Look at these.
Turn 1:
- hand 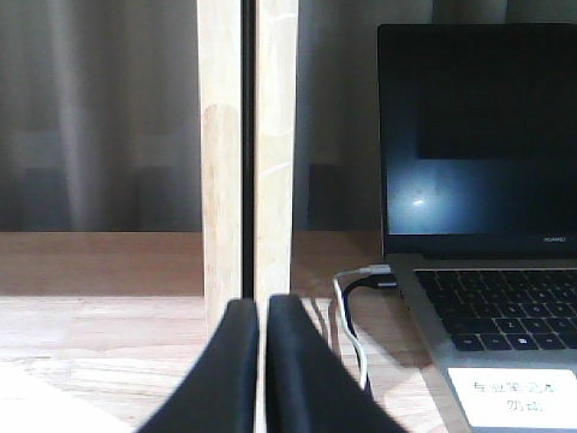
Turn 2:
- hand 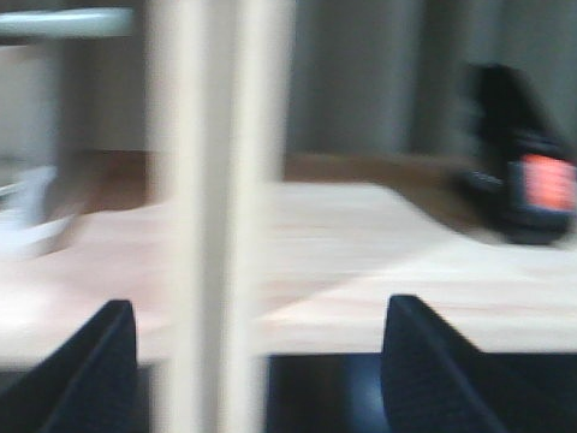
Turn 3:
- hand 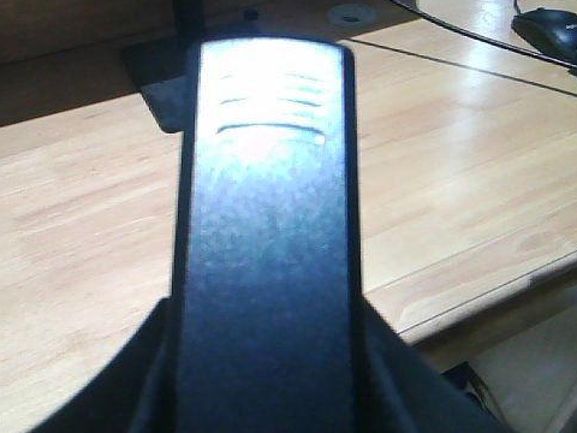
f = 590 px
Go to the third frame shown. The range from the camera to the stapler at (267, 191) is 0.103 m.
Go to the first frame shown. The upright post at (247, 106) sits 0.262 m from the camera.
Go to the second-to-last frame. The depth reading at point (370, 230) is 0.377 m.
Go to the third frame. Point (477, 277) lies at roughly 0.462 m from the camera.
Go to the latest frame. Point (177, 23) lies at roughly 0.677 m from the camera.
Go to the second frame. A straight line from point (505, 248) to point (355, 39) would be 0.348 m long.
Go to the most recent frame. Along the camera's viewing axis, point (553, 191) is 0.532 m out.
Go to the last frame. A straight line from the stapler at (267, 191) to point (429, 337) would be 0.361 m long.
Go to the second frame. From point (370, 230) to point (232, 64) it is 0.208 m.
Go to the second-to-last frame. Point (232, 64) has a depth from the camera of 0.190 m.
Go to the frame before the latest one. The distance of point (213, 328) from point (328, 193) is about 0.195 m.
